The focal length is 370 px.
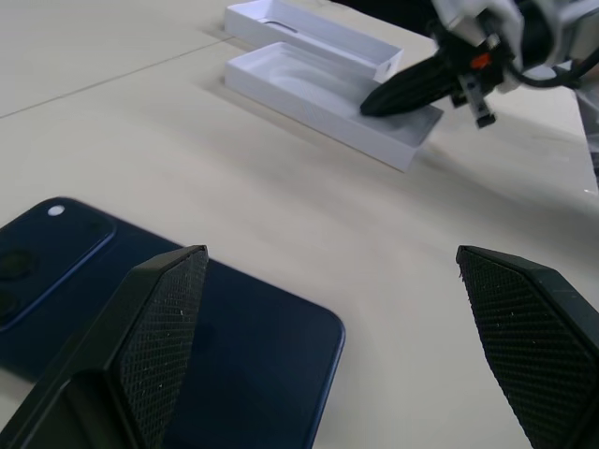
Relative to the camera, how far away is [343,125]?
0.28 metres

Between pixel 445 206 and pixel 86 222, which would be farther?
pixel 445 206

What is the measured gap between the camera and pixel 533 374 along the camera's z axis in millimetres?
70

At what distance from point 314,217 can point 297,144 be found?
75mm

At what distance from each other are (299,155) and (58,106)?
0.16 meters

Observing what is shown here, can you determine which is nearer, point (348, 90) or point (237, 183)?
point (237, 183)

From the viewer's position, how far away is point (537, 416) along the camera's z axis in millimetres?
68

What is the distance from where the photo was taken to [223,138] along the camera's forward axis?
24.7 centimetres

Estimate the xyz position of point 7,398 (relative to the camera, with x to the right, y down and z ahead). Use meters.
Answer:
(-0.095, 0.057, 0.118)

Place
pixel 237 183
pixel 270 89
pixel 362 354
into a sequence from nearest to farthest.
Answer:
pixel 362 354, pixel 237 183, pixel 270 89

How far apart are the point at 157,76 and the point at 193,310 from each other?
25.1cm

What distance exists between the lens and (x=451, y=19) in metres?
0.22

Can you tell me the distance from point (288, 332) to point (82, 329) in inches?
3.99

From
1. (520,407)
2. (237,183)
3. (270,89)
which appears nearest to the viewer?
(520,407)

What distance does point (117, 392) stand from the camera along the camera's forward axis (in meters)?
0.06

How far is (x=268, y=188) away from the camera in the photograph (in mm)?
222

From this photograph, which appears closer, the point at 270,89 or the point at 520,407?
the point at 520,407

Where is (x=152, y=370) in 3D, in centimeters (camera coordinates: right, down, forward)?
(-2.7, 2.7, 6.6)

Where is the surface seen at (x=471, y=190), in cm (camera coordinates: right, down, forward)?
(12.8, -2.6, 27.2)

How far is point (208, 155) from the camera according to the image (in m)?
0.23

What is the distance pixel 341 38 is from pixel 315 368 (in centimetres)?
38.7

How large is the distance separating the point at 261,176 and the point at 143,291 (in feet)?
0.54

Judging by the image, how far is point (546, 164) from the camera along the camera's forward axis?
0.33 meters
